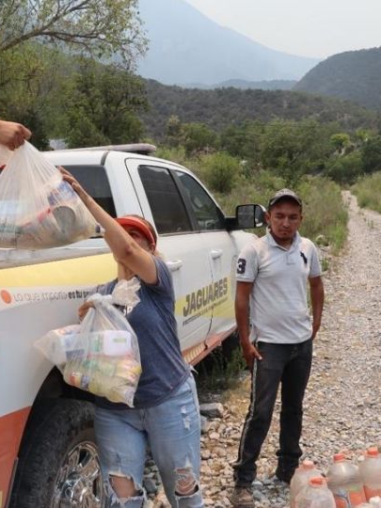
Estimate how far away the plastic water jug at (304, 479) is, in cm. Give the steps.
Endpoints: (319, 470), (290, 504)
Actual size ≈ 20.7 cm
Size in pixels = √((319 − 290)² + (504 − 470)²) = 45 px
Focal length ≈ 610 px
Depth = focal length × actual size ÷ size in pixels = 610 × 20.7 ÷ 45 = 280.6 cm
